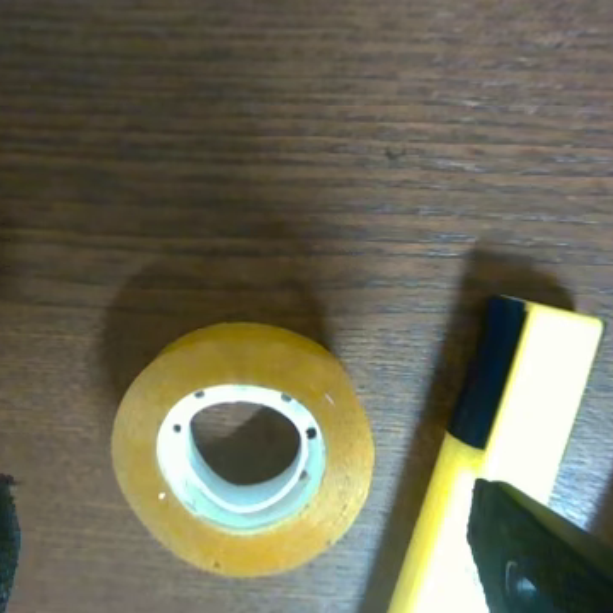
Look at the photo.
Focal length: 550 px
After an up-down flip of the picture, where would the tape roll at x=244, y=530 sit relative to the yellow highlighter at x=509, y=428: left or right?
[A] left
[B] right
[A]
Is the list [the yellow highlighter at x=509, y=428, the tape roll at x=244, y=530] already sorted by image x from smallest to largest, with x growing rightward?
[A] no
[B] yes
[A]
